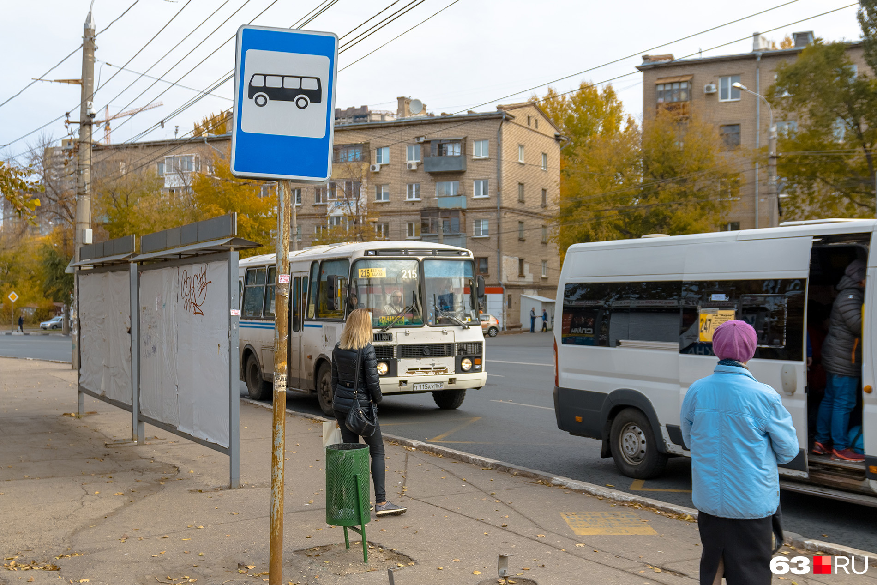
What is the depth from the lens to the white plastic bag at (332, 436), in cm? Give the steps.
Opposite edges: (323, 421), (323, 448)
Physical span across the line of sight ≈ 21.7 cm
Span in pixels = 448 − 421 = 27 px
Focal length ≈ 820 px
Depth = focal length × physical span / span in pixels = 820 × 21.7 / 27 = 659.0 cm
